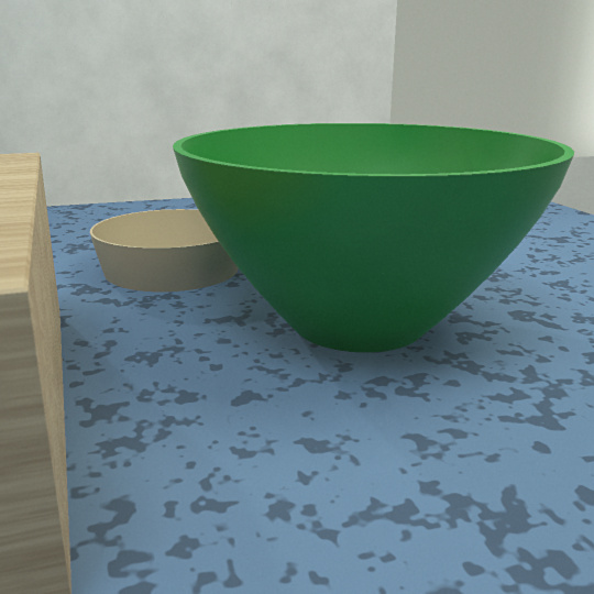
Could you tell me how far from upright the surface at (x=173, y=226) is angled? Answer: Roughly 12°
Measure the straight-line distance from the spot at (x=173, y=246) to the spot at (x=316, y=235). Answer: Roughly 0.157 m
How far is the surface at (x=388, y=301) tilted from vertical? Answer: Roughly 36°
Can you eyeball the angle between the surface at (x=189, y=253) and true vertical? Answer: Roughly 10°
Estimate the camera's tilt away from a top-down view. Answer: Roughly 70°
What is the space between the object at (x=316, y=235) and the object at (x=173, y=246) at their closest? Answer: Roughly 0.034 m
